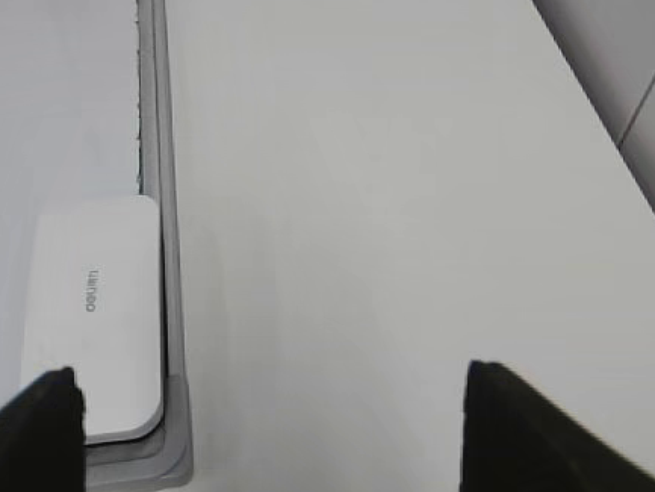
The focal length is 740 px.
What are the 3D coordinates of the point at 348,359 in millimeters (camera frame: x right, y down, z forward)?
(10, 56, 365)

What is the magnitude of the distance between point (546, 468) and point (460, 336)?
291mm

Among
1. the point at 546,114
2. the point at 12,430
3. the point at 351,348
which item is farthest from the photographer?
the point at 546,114

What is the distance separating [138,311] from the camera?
0.329 metres

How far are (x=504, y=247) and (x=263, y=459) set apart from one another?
17.8 cm

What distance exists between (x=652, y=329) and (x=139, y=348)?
0.836ft

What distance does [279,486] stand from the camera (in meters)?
0.324

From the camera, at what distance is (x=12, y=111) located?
44.1cm

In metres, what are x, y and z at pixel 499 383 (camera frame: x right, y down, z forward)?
(0.025, 0.020, 0.110)

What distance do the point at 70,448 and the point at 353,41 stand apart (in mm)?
450

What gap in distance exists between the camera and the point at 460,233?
1.374 feet

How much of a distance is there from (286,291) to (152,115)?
14.7 cm

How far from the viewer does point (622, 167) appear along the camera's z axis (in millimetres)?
460

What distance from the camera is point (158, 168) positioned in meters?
0.419

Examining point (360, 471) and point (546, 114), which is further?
point (546, 114)

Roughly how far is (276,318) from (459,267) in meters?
0.104

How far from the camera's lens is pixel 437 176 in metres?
0.446

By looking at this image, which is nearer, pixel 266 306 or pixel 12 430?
pixel 12 430

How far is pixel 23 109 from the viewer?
0.443 metres

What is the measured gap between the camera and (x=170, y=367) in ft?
1.120

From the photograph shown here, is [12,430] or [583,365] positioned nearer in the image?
[12,430]

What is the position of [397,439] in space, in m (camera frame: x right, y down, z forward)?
(0.032, 0.089, 0.341)

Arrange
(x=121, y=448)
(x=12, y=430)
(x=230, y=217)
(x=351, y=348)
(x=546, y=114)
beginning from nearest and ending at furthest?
(x=12, y=430) < (x=121, y=448) < (x=351, y=348) < (x=230, y=217) < (x=546, y=114)
